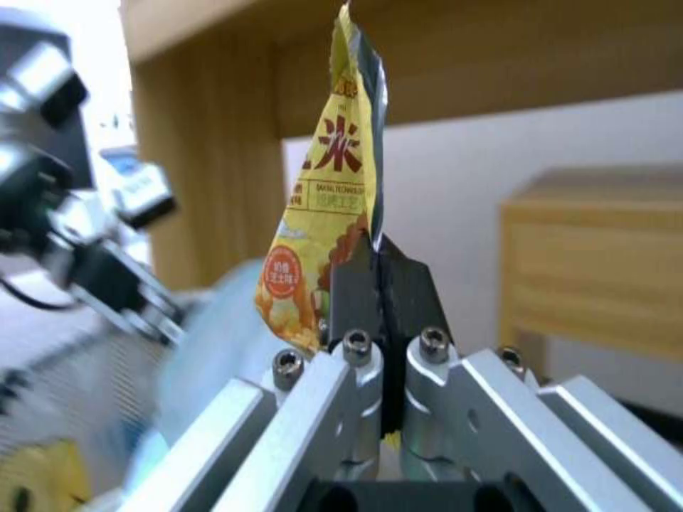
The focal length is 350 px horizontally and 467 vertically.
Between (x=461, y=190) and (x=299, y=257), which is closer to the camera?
(x=299, y=257)

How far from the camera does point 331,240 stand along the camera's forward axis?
13.7 centimetres

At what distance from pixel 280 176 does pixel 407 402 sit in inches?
34.73

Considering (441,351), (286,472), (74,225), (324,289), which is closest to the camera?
(286,472)

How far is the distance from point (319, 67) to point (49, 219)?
0.61m

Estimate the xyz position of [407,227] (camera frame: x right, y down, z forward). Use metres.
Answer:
(0.187, -0.059, 1.000)

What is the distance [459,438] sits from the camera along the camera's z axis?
0.08 metres

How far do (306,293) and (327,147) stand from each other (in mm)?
44

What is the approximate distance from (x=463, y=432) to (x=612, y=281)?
273mm

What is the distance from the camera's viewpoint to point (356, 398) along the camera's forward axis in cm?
8.4

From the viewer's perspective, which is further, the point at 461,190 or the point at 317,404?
the point at 461,190

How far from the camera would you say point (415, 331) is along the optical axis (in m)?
0.10

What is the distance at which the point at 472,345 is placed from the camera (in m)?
0.99

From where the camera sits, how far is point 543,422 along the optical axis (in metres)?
0.07

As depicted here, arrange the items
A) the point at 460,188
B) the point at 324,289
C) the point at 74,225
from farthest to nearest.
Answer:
the point at 460,188, the point at 74,225, the point at 324,289

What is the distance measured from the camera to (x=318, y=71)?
2.572ft

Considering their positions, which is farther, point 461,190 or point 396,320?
point 461,190

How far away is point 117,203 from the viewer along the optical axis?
0.29 m

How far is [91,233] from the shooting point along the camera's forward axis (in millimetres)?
274

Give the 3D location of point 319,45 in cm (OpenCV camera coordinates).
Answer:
(-5.0, -34.7, 76.1)

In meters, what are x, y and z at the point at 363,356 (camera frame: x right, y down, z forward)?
(0.006, 0.020, 0.090)

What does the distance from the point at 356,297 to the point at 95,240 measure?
0.858 feet
